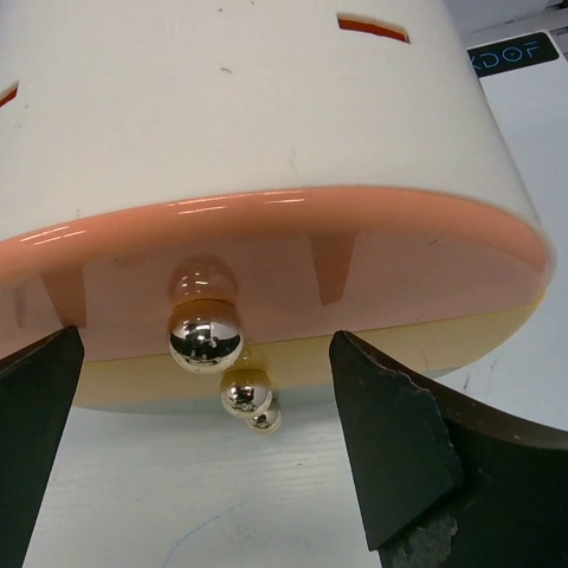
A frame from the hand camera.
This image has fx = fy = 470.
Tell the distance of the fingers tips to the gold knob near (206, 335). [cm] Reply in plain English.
The gold knob near (206, 335) sits 2.0 centimeters from the gripper's fingertips.
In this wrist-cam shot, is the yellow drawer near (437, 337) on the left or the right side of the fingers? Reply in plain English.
To center on the yellow drawer near (437, 337), the arm must translate right.
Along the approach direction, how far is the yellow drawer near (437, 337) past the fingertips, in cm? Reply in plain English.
Counting only the direction the gripper points, the yellow drawer near (437, 337) is ahead of the jaw tips by 1.7 centimeters.
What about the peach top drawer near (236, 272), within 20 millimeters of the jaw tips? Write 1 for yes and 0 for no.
0
